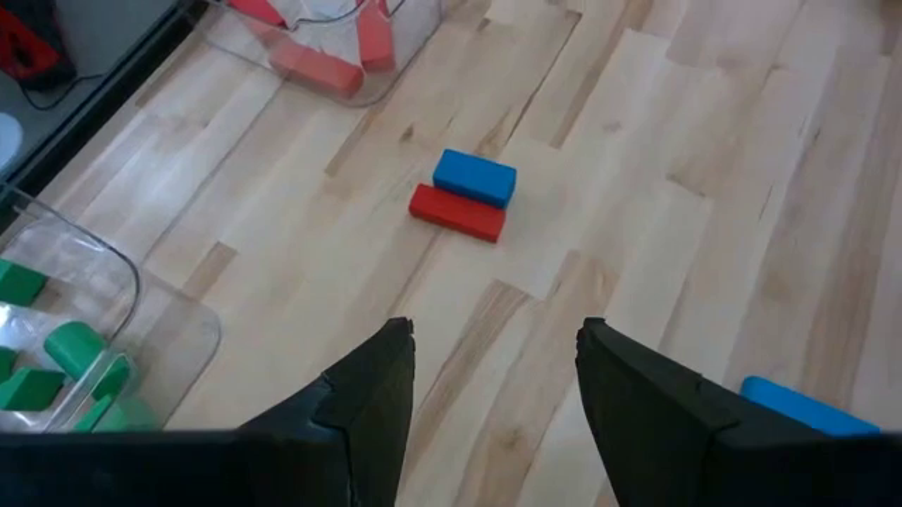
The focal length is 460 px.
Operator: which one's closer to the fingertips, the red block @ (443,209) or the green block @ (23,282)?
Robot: red block
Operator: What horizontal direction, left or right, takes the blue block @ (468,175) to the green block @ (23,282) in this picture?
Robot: left
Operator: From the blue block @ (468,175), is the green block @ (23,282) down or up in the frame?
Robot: down
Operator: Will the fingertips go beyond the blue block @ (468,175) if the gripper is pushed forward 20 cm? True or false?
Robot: false
